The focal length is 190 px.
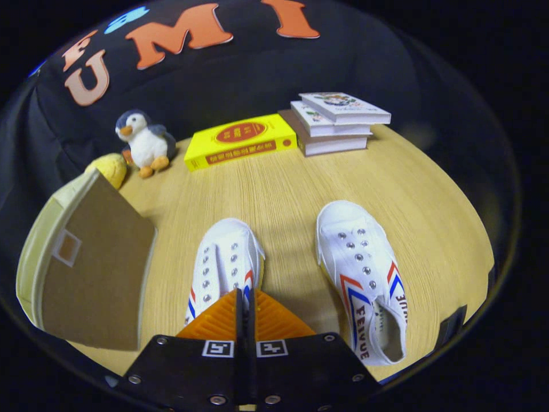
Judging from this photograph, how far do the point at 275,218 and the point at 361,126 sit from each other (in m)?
0.313

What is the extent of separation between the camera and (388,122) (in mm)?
350

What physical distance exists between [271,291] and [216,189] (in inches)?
9.36

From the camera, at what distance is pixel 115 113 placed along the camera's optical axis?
0.481 meters

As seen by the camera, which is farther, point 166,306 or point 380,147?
point 380,147

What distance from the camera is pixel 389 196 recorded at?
0.924ft

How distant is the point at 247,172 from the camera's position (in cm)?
37.4

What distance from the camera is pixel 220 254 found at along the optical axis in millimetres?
188

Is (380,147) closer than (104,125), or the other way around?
(380,147)

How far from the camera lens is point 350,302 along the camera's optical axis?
13.8cm

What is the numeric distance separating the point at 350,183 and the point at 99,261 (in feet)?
1.317

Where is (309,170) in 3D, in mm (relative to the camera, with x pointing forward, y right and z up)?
(354, 69, 79)

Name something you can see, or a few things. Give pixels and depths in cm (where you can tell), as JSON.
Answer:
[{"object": "yellow soft toy", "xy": [110, 167], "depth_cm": 37.3}, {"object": "yellow box", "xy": [241, 141], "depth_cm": 40.5}, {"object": "wooden table", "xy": [284, 183], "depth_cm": 33.5}, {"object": "storage box", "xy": [87, 269]}, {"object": "plush penguin", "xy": [144, 143], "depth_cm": 38.5}]

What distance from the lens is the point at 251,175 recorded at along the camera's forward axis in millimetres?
364

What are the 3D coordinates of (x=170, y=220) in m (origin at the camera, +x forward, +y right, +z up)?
(0.303, -0.187, -0.028)

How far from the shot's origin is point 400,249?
0.693 feet

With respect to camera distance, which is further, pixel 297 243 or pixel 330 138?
pixel 330 138

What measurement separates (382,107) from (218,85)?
0.669 m
